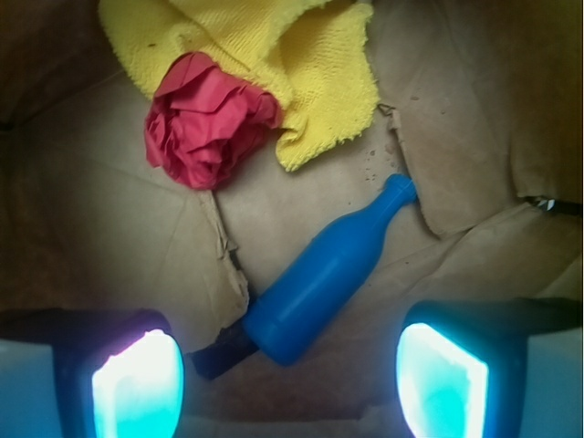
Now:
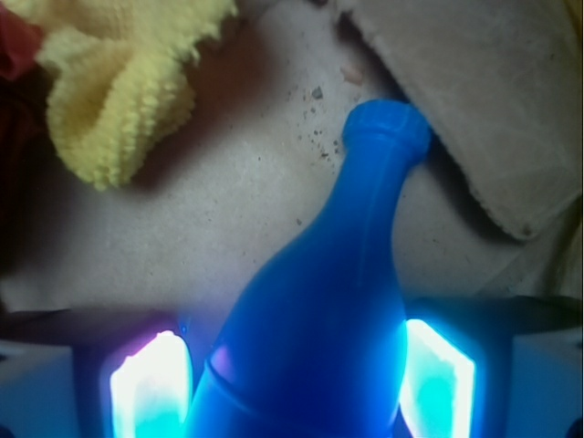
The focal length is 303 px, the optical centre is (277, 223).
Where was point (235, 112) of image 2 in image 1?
[337, 151]
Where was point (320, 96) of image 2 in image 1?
[373, 154]
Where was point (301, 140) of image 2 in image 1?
[360, 170]
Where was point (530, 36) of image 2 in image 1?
[474, 152]
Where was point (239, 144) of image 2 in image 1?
[334, 165]
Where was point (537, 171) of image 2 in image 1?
[451, 210]
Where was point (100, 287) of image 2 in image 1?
[262, 207]
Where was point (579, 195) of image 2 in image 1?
[470, 226]
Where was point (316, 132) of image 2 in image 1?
[367, 169]
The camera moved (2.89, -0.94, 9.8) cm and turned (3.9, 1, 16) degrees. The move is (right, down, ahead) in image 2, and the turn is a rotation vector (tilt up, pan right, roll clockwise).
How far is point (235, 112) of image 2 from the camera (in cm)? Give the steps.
In image 1: (337, 151)
Lens distortion: small
Corrected for the turn = (337, 151) rotated by (-3.9, -1, -16) degrees = (312, 160)
Disparity in x = 312 − 235 = 77 px
Pixels from centre = 312 − 277 = 35 px
Depth = (focal length × move right − pixels from centre × move ahead) / disparity = (303 × 2.89 − 35 × 9.8) / 77 = (875.67 − 343) / 77 = 532.67 / 77 = 6.9 cm
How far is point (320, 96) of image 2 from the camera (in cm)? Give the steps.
In image 1: (373, 154)
Lens distortion: small
Corrected for the turn = (373, 154) rotated by (-3.9, -1, -16) degrees = (346, 153)
Disparity in y = 153 − 96 = 57 px
Pixels from centre = 153 − 223 = -70 px
Depth = (focal length × move down − pixels from centre × move ahead) / disparity = (303 × (-0.94) − (-70) × 9.8) / 57 = (-284.82 − (-686)) / 57 = 401.18 / 57 = 7.0 cm
